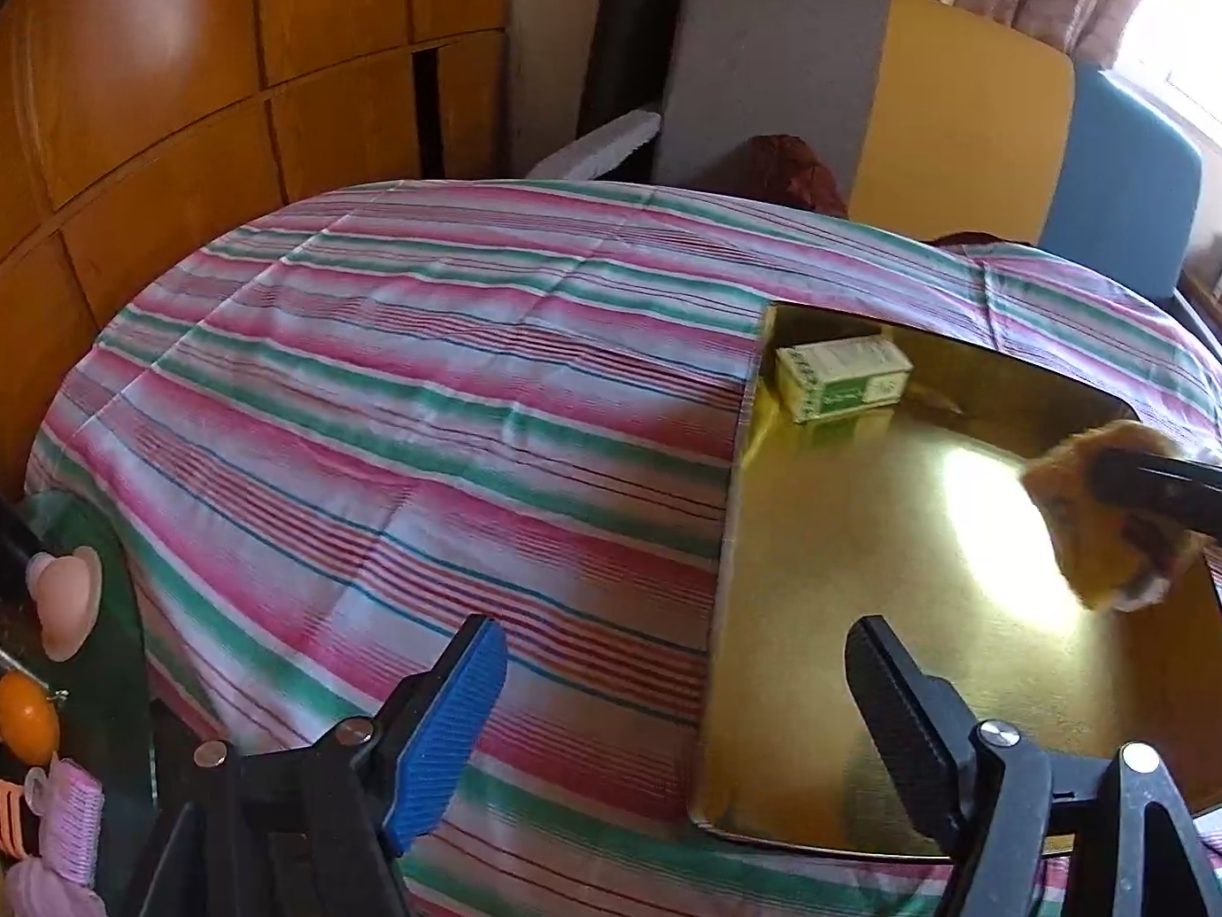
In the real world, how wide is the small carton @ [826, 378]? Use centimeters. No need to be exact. 4 centimeters
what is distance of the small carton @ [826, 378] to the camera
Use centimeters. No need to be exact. 28 centimeters
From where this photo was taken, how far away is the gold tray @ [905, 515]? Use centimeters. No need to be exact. 27 centimeters
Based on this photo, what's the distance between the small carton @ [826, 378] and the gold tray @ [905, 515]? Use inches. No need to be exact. 3 inches
